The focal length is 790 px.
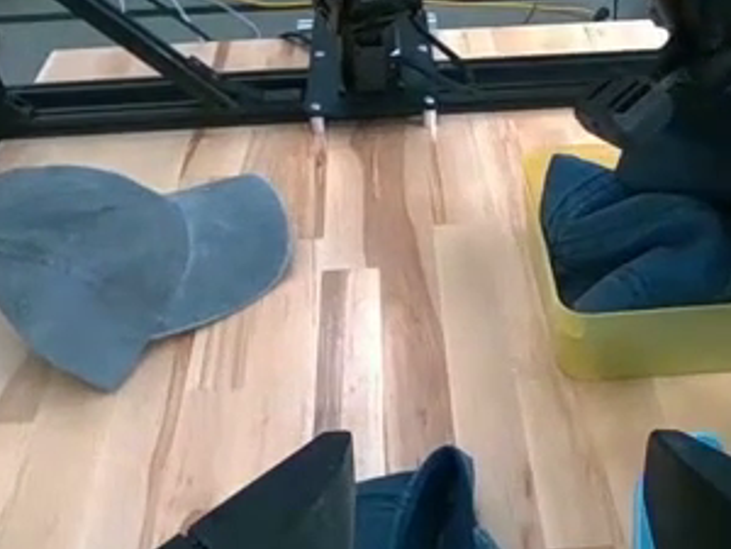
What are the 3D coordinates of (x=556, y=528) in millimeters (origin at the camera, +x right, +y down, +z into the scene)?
(108, 142, 428)

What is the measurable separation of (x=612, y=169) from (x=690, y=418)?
0.19 m

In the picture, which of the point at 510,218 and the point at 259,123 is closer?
the point at 510,218

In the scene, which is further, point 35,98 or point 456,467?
point 35,98

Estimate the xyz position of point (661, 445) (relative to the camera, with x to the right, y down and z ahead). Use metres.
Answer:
(0.037, 0.021, 0.095)

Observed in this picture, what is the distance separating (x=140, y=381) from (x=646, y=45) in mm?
659

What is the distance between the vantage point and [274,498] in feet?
0.27

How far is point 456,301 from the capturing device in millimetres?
582

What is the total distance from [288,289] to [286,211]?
7.3 centimetres

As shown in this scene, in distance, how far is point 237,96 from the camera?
32.25 inches

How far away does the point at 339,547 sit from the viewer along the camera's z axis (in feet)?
0.30

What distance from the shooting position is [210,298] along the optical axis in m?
0.58

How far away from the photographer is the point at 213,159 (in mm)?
767

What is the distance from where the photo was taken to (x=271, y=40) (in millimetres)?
960

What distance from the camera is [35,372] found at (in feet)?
1.84

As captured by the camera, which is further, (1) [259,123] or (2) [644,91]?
(1) [259,123]

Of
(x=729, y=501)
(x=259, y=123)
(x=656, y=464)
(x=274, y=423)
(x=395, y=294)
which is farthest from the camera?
(x=259, y=123)

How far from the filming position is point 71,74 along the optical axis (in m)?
0.91

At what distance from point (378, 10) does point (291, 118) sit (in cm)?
13.8

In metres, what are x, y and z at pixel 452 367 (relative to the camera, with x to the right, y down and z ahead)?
(0.060, 0.063, 0.530)

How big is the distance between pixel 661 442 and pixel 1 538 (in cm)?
45.7

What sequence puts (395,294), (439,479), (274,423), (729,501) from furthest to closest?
(395,294), (274,423), (439,479), (729,501)

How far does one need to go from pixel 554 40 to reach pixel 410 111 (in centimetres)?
22.9
